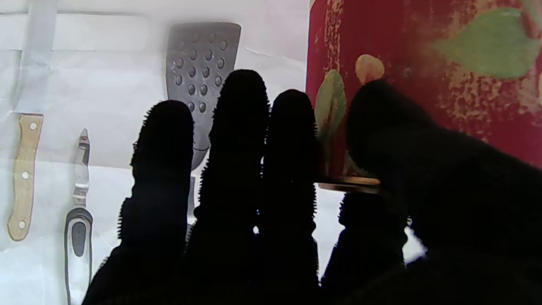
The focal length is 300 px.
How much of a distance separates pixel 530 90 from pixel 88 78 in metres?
0.38

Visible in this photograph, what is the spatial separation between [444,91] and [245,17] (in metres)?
0.27

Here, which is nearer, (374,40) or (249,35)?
(374,40)

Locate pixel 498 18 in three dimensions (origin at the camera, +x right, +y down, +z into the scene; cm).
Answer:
(7.6, -4.5, 10.2)

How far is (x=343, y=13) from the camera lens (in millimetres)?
116

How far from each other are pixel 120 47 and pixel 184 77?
0.284ft

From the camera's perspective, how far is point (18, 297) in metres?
0.31

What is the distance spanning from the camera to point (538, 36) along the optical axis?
0.10 meters

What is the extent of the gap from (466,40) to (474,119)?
0.03 meters

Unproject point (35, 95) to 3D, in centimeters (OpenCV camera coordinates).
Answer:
(-27.8, -6.7, 33.1)

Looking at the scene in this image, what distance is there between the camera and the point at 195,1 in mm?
322

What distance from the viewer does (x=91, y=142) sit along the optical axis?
32.2 centimetres

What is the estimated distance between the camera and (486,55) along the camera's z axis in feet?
0.33

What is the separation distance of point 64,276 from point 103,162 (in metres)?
0.13

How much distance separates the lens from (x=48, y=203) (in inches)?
12.45

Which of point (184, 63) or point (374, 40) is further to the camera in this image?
point (184, 63)

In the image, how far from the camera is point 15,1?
35.0 centimetres

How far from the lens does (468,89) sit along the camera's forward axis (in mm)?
101

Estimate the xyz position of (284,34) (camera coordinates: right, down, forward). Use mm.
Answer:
(14, -127, 317)

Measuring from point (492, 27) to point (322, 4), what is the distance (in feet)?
0.20

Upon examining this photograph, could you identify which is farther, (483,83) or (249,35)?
(249,35)
